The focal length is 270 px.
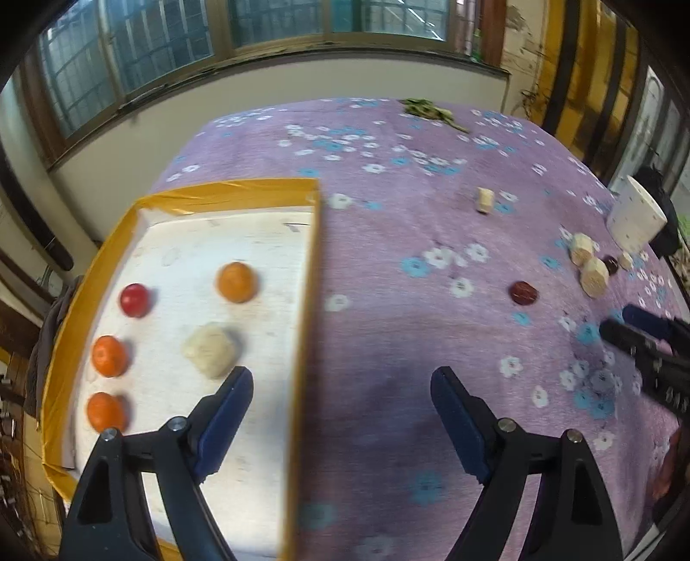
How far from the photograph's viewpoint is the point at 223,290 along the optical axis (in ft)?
0.614

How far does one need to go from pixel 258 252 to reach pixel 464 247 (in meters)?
0.190

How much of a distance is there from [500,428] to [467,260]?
0.595ft

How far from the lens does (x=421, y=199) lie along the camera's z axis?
0.868 feet

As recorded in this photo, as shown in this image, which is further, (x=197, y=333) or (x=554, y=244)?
(x=554, y=244)

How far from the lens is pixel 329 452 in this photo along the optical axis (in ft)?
0.473

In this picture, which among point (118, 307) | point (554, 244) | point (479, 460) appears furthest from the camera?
point (554, 244)

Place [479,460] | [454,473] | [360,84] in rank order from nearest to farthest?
[479,460]
[454,473]
[360,84]

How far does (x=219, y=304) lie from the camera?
0.202 metres

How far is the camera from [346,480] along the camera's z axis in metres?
0.134

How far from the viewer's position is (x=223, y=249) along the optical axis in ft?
0.773

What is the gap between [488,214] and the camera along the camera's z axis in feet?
0.833

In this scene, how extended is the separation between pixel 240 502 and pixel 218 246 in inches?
8.70

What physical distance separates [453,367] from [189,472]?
16.8 cm

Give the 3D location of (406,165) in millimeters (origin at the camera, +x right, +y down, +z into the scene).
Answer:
(86, -172, 309)

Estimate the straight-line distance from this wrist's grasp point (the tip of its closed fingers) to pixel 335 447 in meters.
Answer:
0.061

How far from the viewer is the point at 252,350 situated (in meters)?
0.181

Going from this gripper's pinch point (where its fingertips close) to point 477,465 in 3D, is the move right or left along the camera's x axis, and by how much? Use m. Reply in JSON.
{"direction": "right", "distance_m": 0.042}

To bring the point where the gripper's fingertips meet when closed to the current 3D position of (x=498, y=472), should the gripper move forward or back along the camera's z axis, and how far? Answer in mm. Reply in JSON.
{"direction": "back", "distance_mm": 81}

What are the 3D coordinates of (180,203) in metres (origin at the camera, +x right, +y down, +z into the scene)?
(-0.179, -0.105, 0.245)

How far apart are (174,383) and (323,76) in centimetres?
124.9

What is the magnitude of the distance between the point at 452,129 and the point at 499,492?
53.7 cm

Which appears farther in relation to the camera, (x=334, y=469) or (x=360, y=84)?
(x=360, y=84)

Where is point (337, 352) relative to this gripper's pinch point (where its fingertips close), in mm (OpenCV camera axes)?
(-2, 3, 51)

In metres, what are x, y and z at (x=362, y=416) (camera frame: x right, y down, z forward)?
(0.014, 0.076, 0.157)

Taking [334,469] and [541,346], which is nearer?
[334,469]

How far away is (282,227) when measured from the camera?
249 mm
